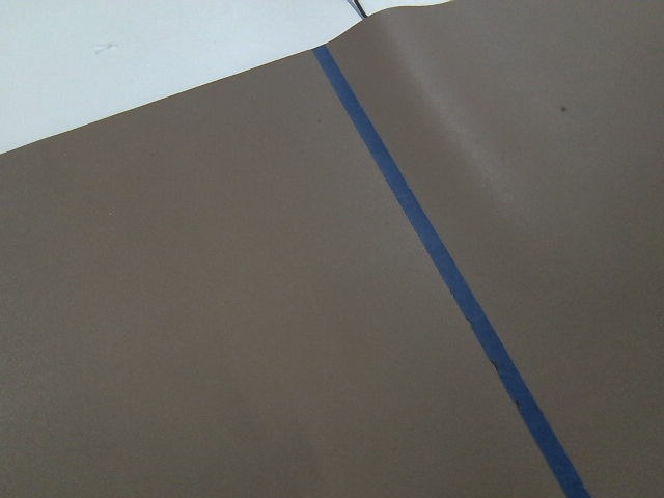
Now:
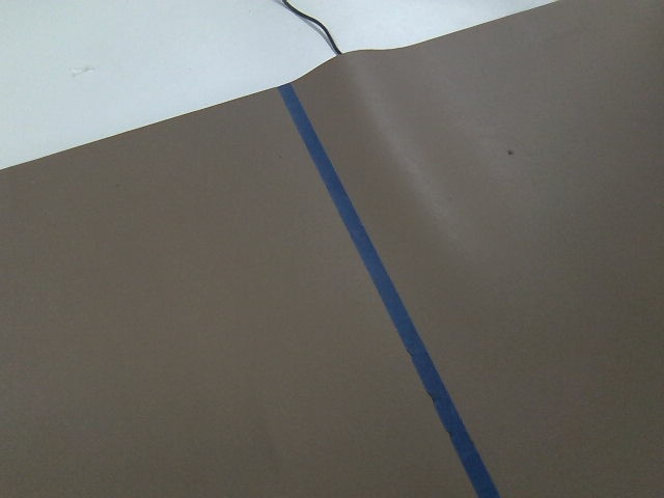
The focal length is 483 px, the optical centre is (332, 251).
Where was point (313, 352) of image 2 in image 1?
[366, 321]
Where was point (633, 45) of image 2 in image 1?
out of view
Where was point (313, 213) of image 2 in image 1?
[357, 177]
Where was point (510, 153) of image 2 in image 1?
[564, 109]
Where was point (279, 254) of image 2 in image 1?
[324, 221]
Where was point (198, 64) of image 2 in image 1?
[221, 36]
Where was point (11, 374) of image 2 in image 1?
[53, 351]
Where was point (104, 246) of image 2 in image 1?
[141, 218]
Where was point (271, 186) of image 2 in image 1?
[311, 151]
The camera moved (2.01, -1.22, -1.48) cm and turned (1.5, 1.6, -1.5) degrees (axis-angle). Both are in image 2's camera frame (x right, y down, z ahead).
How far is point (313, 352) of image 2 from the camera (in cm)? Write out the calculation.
Same point in image 1: (366, 321)
Lens distortion: small
With the camera's turn undone = (366, 321) rotated by (-1.5, -1.6, 1.5) degrees = (351, 335)
Shift in x = 351 - 313 = 38 px
Pixels from centre = 351 - 332 = 19 px
Depth = (focal length · move right - pixels from centre · move ahead) / shift = (483 · 2.01 - 19 · (-1.48)) / 38 = (970.83 - (-28.12)) / 38 = 998.95 / 38 = 26.3 cm
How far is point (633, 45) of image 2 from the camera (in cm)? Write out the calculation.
Same point in image 1: out of view, so can't triangulate
Depth ≈ 37.3 cm
